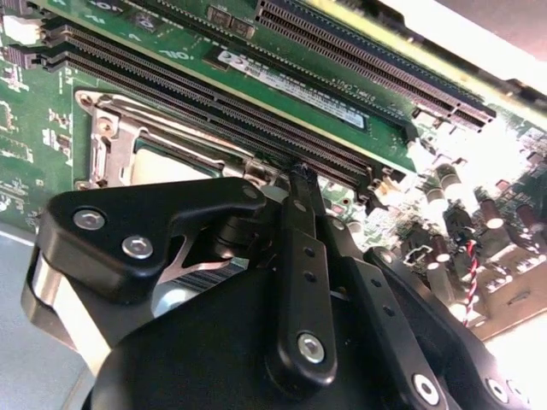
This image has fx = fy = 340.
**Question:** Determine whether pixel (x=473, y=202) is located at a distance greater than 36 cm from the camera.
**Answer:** No

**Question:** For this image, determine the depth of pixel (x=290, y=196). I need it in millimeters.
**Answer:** Around 125 mm.

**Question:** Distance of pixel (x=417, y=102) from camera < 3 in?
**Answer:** No

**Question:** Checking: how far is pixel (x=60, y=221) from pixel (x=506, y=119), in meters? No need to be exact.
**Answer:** approx 0.15 m

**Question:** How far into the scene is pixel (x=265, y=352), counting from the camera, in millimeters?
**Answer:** I'd say 66 mm.

